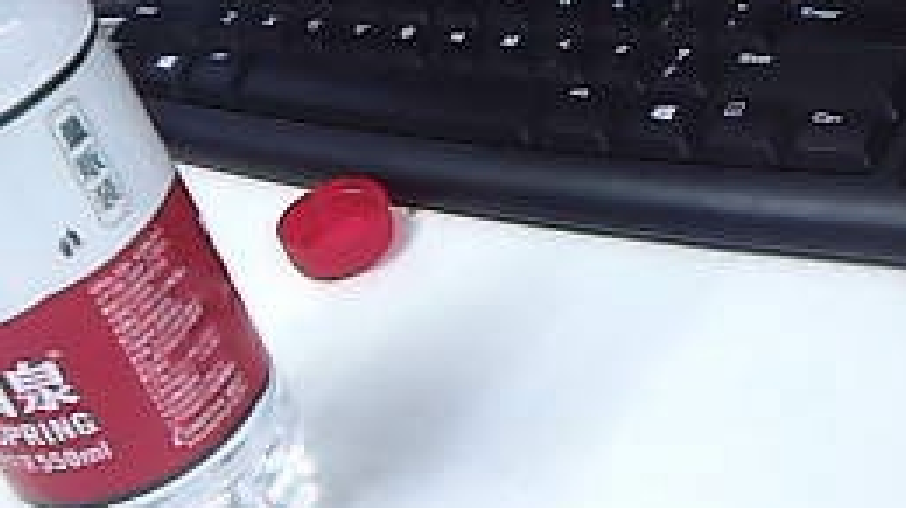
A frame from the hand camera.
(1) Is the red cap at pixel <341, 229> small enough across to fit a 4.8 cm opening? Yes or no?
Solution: Yes.
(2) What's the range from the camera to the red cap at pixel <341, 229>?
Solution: The camera is 44.5 cm from the red cap at pixel <341, 229>.
